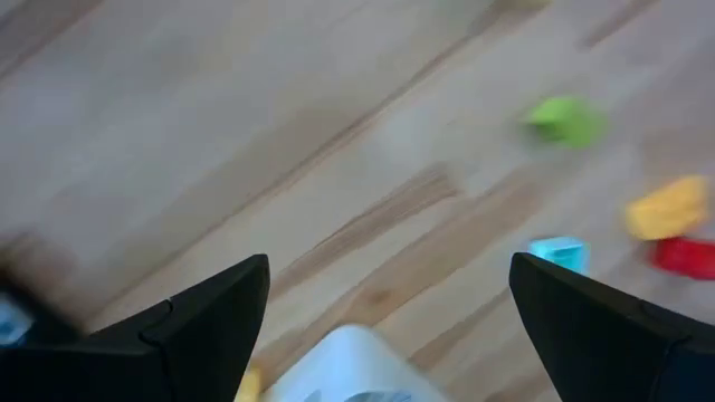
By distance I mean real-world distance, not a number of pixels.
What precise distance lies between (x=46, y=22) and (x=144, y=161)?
0.297ft

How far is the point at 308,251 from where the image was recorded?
26.9cm

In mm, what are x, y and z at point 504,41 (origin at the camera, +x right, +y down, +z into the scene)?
(100, -113, 250)

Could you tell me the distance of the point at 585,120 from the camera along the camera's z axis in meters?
0.24

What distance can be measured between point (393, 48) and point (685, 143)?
0.26 meters

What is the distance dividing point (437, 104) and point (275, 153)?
0.386 feet

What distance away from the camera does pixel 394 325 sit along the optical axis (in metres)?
0.30

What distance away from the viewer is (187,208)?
0.809 feet

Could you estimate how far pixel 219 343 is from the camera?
77 millimetres

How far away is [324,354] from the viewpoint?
0.27 metres

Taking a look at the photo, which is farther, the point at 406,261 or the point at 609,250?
the point at 609,250

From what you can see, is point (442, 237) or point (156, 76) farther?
point (442, 237)

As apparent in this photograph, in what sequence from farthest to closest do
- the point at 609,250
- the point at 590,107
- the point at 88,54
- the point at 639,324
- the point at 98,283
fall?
the point at 609,250
the point at 590,107
the point at 98,283
the point at 88,54
the point at 639,324

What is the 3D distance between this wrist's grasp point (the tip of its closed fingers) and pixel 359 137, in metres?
0.16

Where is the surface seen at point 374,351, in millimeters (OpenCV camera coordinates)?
(11, 111, 272)

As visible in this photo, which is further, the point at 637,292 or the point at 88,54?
the point at 637,292

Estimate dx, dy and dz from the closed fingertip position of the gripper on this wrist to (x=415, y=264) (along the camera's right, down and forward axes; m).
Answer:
(0.033, 0.028, 0.176)

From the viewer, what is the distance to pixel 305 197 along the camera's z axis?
258 millimetres

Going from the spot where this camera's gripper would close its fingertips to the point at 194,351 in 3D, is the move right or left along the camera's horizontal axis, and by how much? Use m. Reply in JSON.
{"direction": "left", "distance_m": 0.041}

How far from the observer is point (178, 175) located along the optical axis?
0.788ft

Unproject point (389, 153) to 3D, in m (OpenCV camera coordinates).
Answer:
(0.021, -0.036, 0.259)

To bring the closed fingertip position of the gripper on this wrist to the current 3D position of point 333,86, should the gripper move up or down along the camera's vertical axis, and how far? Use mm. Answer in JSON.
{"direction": "up", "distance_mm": 97}

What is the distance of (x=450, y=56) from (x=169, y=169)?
8.03 inches

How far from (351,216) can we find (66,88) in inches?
7.67

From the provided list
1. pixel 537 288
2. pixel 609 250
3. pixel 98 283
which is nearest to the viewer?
pixel 537 288

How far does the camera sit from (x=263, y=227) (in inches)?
10.19

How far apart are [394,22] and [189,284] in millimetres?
231
